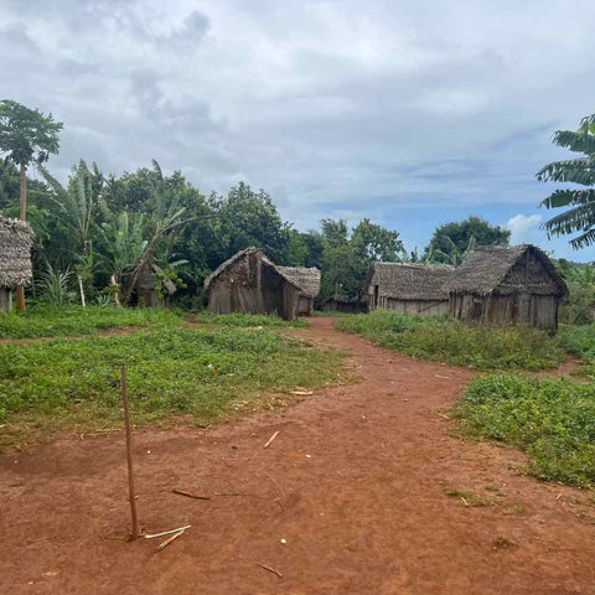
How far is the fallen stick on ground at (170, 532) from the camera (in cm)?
400.8
